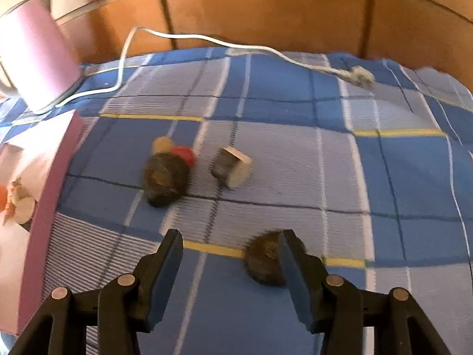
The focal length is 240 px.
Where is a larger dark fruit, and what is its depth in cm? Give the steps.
Position in the image: (166, 178)
Endpoints: (166, 152), (166, 205)
Apparent span = 205 - 152 = 53 px
Physical span: about 4.5 cm
Depth = focal length * physical span / apparent span = 240 * 4.5 / 53 = 20.4 cm
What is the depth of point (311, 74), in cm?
28.2
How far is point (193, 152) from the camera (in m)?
0.224
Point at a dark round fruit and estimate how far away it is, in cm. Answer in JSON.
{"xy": [264, 262], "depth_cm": 14.4}
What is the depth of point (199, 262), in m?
0.169
